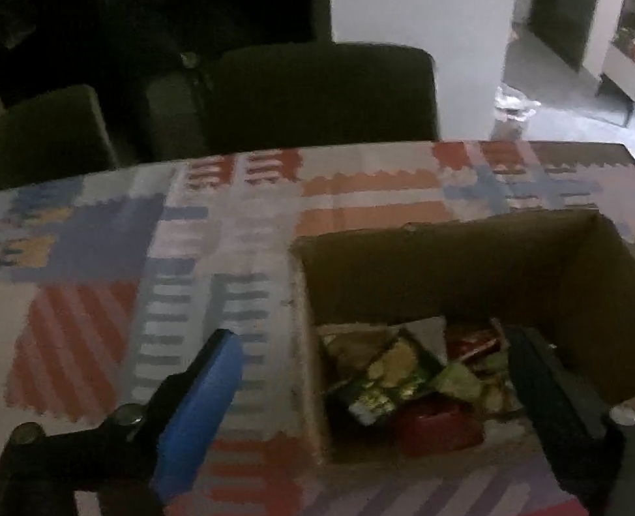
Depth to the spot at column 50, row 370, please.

37.6 centimetres

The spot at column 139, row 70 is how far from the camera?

130.2 centimetres

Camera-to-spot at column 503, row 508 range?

25.5 centimetres

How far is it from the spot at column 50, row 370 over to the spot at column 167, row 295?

17.7 centimetres

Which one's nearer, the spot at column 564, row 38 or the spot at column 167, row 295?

the spot at column 167, row 295

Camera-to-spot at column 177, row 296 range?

42.6 centimetres

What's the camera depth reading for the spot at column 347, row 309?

31.8 centimetres

